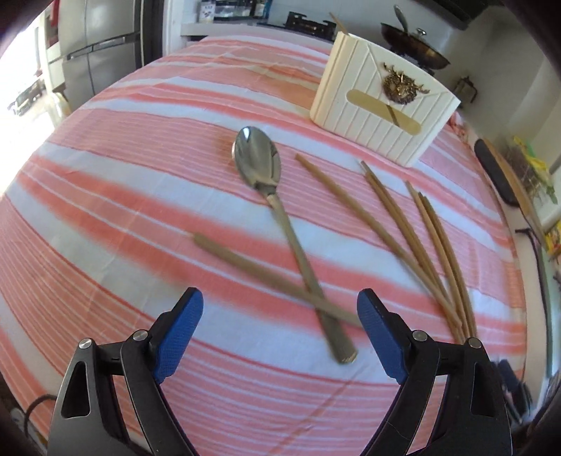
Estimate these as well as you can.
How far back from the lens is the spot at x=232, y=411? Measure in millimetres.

about 91 millimetres

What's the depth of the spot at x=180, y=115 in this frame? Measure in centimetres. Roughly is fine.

about 21 centimetres

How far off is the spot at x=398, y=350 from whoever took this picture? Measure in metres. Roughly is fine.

about 0.06 metres

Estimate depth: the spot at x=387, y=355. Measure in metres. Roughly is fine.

about 0.07 metres

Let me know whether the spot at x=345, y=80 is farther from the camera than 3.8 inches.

yes

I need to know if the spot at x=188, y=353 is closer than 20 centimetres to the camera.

yes

